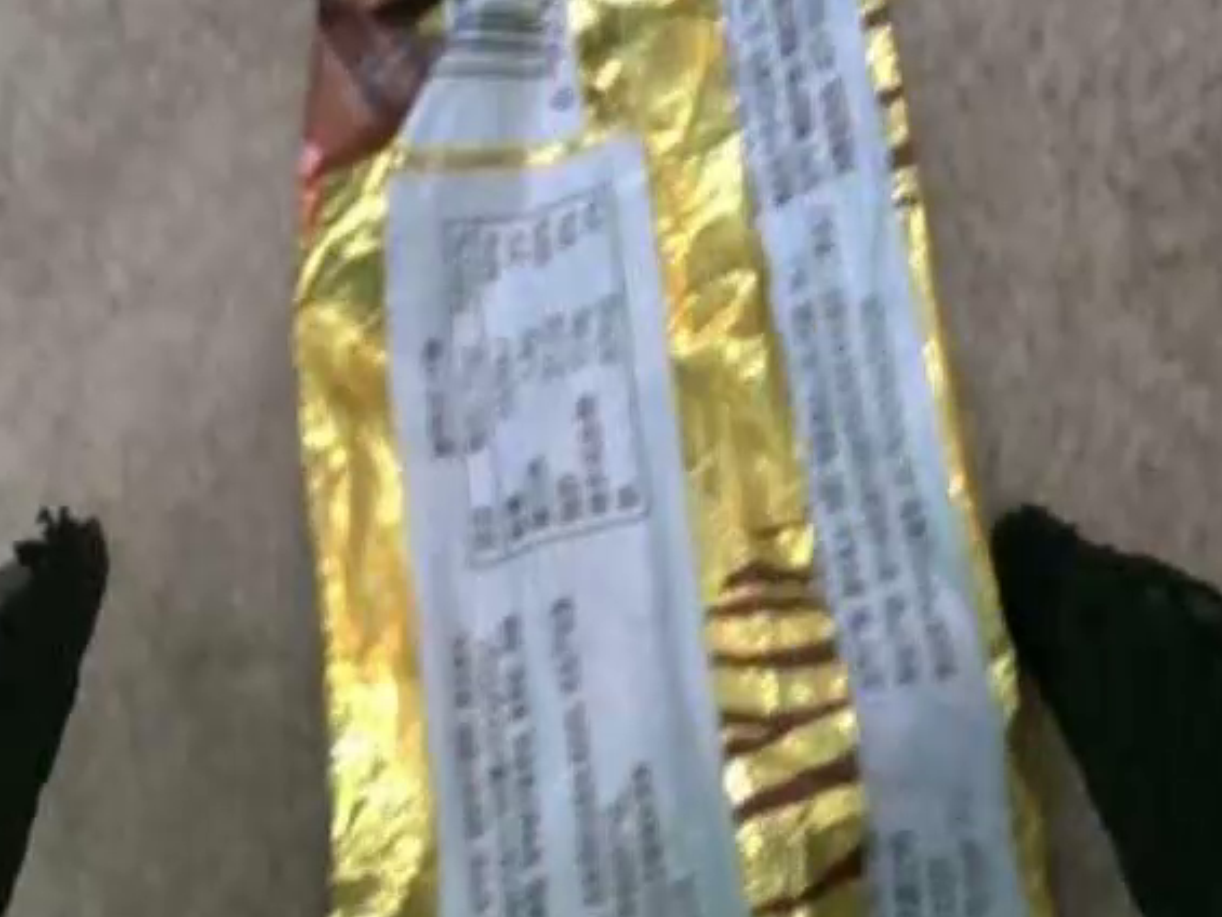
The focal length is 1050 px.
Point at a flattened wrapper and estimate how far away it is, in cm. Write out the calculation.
Pixel: (621, 643)
Edge pixels: (315, 530), (971, 499)
Span in the image = √((971 − 315)² + (530 − 499)²) = 657 px
Actual span ≈ 7.4 cm
Depth = focal length × actual span ÷ span in the image = 1050 × 7.4 ÷ 657 = 11.8 cm
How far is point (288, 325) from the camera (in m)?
0.14
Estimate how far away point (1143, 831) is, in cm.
9.7
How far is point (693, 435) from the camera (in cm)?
11.7
